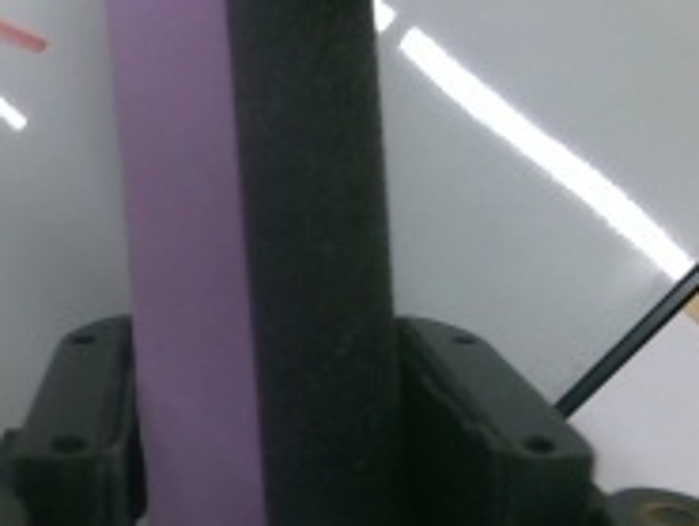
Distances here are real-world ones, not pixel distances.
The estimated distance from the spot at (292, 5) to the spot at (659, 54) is 2.9 inches.
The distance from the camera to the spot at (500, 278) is 5.3 inches.
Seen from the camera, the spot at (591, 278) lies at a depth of 5.3 inches.
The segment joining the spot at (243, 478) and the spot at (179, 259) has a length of 0.9 inches.
